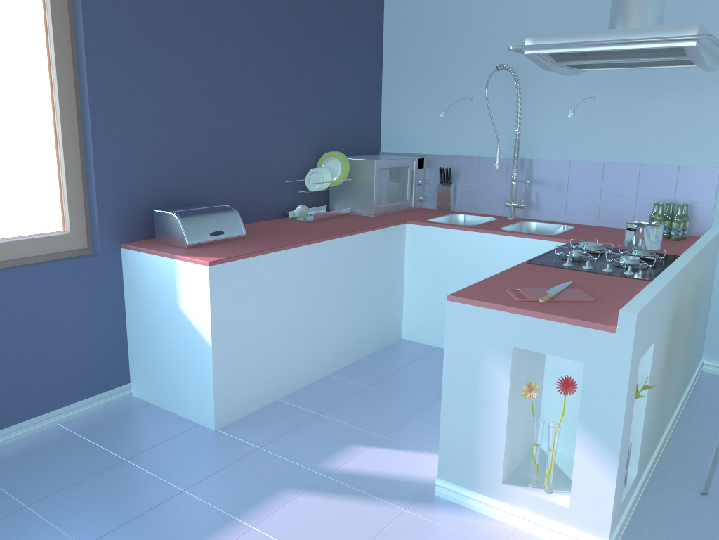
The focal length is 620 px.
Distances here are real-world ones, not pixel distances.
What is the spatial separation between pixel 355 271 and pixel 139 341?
1.17m

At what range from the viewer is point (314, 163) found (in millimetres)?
3917

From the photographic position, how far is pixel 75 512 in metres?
2.12

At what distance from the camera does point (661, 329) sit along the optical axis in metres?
2.16

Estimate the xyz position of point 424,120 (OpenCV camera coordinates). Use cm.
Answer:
(44, -102, 424)

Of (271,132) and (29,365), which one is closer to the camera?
(29,365)

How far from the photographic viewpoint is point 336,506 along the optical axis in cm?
219

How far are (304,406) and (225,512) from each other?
2.81 ft

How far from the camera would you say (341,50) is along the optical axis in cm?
397

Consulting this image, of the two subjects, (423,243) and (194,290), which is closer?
(194,290)

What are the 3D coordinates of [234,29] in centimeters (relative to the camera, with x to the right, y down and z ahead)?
(-65, -125, 323)

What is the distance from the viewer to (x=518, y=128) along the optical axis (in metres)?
3.73

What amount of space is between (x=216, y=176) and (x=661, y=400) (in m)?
2.33

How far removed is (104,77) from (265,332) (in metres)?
1.32

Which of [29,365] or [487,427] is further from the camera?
[29,365]

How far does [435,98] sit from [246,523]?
301cm

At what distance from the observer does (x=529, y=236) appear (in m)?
3.33

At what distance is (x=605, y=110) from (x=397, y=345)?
5.97 feet

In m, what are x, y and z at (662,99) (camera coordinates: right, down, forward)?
(1.64, -0.92, 3.38)

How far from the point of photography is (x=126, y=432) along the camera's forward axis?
2675 mm

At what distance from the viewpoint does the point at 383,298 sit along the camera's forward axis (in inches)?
145

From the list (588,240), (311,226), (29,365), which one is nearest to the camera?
(29,365)

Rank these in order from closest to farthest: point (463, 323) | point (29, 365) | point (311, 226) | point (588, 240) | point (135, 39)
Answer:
point (463, 323) → point (29, 365) → point (135, 39) → point (588, 240) → point (311, 226)
